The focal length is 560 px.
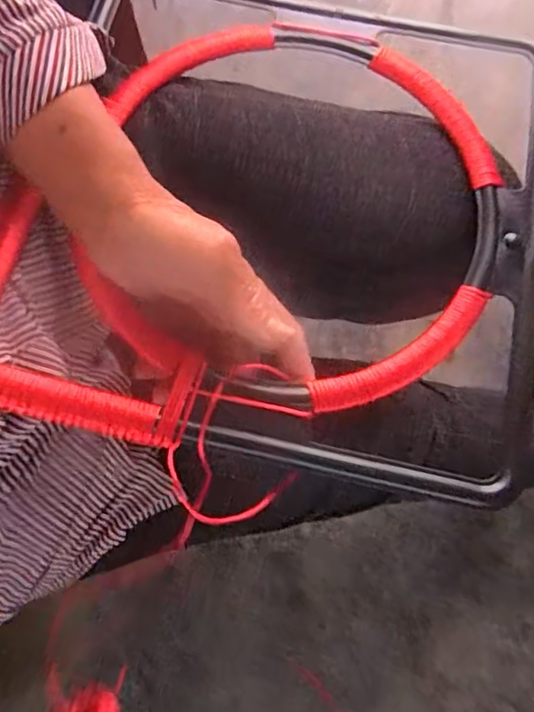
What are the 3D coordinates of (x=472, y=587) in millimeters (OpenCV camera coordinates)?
(259, 290, 740)

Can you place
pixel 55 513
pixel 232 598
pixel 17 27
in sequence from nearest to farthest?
pixel 17 27 → pixel 55 513 → pixel 232 598

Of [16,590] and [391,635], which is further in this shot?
[391,635]

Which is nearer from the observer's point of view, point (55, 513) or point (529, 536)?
point (55, 513)

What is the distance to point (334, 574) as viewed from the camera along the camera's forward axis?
0.726m

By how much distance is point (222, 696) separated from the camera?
702 millimetres

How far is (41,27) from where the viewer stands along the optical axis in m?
0.277

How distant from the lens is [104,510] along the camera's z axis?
14.33 inches

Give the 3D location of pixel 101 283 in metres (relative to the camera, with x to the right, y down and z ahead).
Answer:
(-0.098, -0.043, 0.322)

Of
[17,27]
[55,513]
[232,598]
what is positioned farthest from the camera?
[232,598]

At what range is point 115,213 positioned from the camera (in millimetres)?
282

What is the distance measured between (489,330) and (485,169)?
1.510ft

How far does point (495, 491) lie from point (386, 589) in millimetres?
473

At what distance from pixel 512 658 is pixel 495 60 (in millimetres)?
750

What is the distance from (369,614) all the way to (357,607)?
0.018 m

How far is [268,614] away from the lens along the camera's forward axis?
0.710 meters

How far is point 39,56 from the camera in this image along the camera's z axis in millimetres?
276

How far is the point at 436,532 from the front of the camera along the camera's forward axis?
29.45 inches

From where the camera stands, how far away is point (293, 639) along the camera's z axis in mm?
708

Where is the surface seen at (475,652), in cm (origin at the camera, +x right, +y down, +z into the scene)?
(25.7, 36.5, 73.2)

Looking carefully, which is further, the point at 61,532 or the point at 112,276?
the point at 61,532

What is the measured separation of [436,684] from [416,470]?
55.0 cm

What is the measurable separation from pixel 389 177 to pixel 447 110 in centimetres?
6.4
